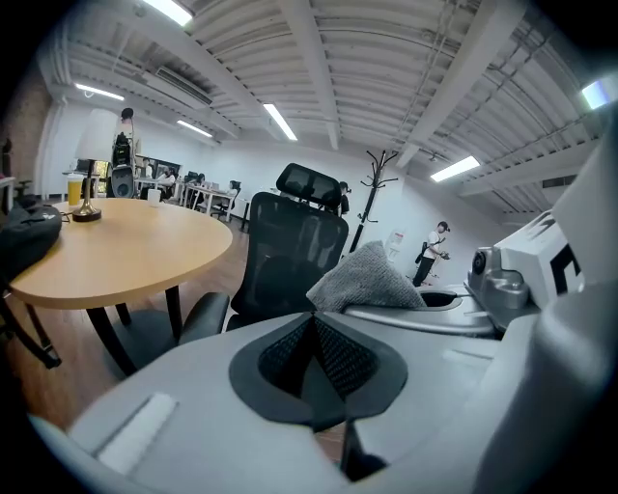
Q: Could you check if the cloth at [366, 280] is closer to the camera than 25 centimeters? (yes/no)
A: Yes.
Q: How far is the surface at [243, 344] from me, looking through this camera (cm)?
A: Maybe 6.0 centimeters.
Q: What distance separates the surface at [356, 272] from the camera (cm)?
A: That's 11.7 centimeters.
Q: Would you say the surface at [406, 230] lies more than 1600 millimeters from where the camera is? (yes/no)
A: Yes.
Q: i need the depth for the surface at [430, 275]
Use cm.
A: Somewhere near 312.7 centimeters.
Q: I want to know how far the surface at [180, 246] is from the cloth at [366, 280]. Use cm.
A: Straight line: 49.2 centimeters.
